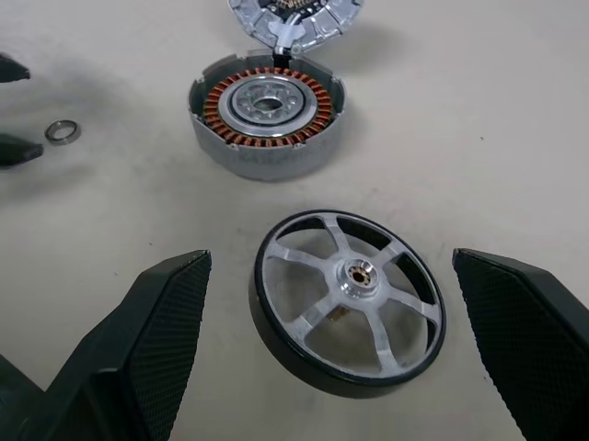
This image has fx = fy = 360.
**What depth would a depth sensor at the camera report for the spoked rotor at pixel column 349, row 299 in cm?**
14.7

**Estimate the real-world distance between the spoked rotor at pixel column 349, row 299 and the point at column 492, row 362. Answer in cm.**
6.8

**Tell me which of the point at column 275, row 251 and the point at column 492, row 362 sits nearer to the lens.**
point at column 492, row 362

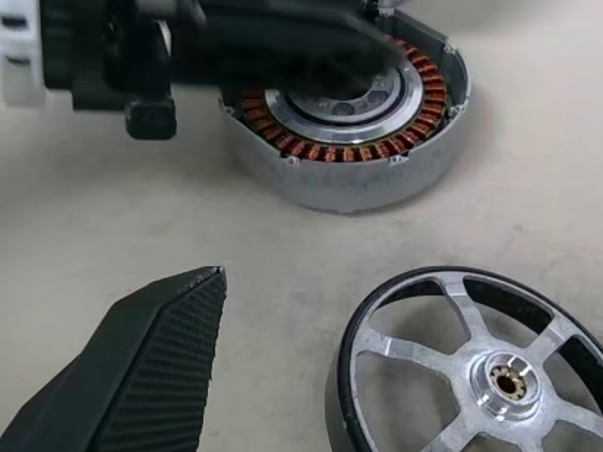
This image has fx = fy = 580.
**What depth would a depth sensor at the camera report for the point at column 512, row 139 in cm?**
22.1

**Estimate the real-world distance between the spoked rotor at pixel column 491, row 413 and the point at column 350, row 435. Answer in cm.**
3.6

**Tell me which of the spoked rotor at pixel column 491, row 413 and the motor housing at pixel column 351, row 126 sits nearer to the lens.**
spoked rotor

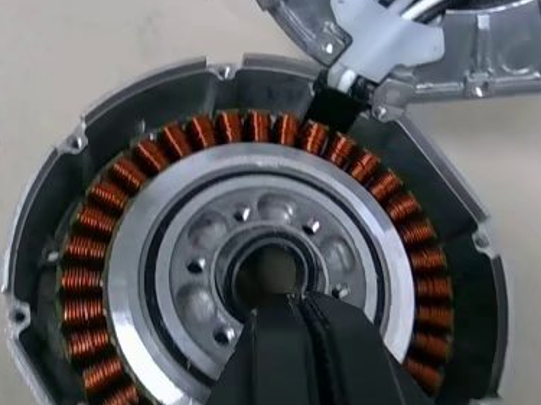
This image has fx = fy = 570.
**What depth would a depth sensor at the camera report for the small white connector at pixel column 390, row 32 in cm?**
11.3

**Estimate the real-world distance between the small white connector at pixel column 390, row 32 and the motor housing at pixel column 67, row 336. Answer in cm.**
8.2

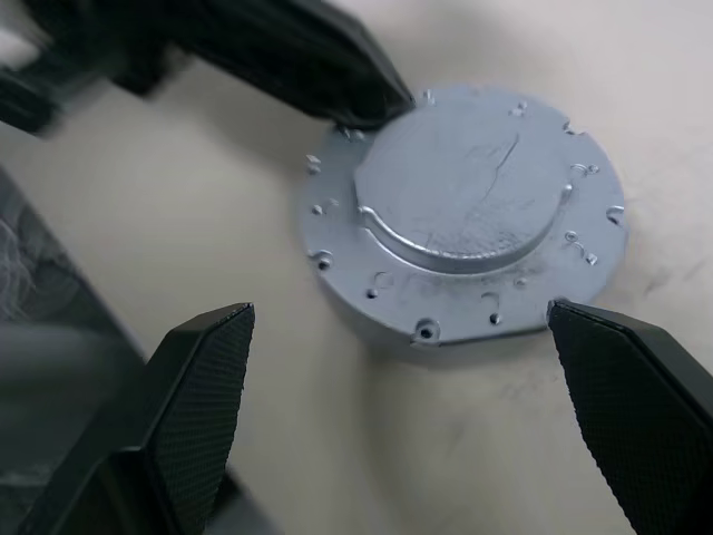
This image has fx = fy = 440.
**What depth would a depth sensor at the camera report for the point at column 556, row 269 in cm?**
12.0

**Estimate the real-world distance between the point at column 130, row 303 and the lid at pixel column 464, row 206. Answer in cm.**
11.2

